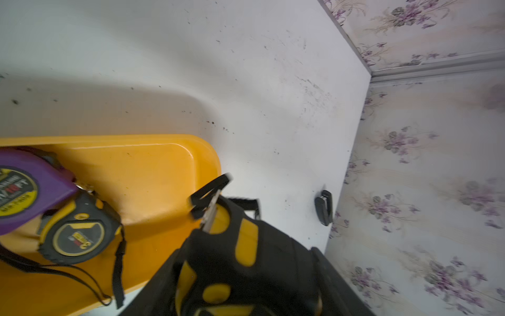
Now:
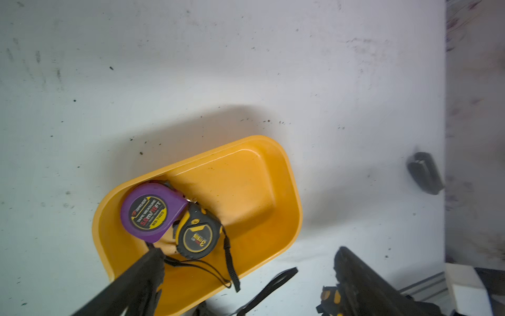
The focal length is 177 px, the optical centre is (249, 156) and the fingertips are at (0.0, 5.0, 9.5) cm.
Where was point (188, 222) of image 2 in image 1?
[70, 216]
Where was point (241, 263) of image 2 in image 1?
[134, 274]
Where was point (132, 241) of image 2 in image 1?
out of view
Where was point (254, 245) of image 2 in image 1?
[157, 252]
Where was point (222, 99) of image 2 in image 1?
[166, 82]
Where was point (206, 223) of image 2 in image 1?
[98, 221]
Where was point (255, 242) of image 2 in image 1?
[159, 249]
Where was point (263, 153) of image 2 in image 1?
[197, 155]
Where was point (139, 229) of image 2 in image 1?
out of view
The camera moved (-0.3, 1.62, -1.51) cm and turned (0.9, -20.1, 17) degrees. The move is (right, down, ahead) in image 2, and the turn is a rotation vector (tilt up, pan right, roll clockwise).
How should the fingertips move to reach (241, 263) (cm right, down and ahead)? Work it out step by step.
Same point in image 1: (134, 274)
Lens distortion: small
Corrected for the turn = (134, 274) rotated by (-0.9, 20.1, -17) degrees = (241, 281)
Disparity in y = 281 − 263 = 18 px
Pixels from centre = 281 − 156 = 125 px
Depth = (focal length × move down − pixels from centre × move ahead) / disparity = (177 × 1.62 − 125 × (-1.51)) / 18 = (286.74 − (-188.75)) / 18 = 475.49 / 18 = 26.4 cm
Right of the camera ≈ -1.2 cm
Down from the camera ≈ 15.0 cm
Offset = (right, down, depth) − fingertips = (-1.2, 15.0, 26.4) − (0.0, 5.0, 9.5) = (-1.2, 10.0, 16.9) cm
Between the fingers? no
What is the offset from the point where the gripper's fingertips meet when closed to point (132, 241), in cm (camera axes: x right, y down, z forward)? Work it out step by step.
Same point in image 1: out of view, so can't triangulate
Estimated depth ≈ 24.2 cm
Right of the camera ≈ -16.0 cm
Down from the camera ≈ 10.9 cm
Offset = (right, down, depth) − fingertips = (-16.0, 10.9, 24.2) − (0.0, 5.0, 9.5) = (-16.0, 5.9, 14.7) cm
Between the fingers? no
